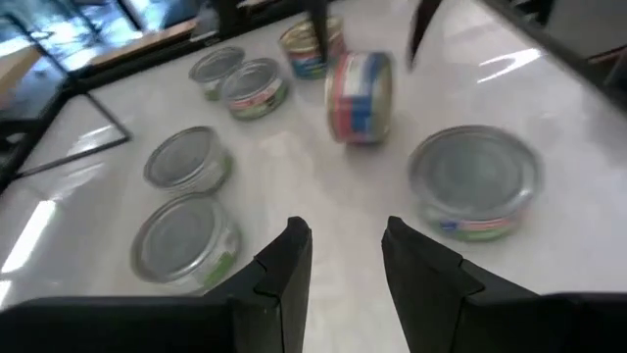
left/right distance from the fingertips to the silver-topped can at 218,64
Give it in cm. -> Left by 15.0 centimeters
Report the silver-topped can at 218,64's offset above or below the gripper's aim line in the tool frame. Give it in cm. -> Up by 5.6 centimeters
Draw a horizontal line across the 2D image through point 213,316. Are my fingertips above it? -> Yes
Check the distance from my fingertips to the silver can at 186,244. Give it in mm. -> 186 millimeters
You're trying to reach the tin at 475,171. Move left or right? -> Right
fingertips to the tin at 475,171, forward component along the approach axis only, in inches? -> 4.4 inches
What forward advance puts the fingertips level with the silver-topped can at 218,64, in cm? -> 38.1 centimeters
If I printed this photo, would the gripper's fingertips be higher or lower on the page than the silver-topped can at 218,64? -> Lower
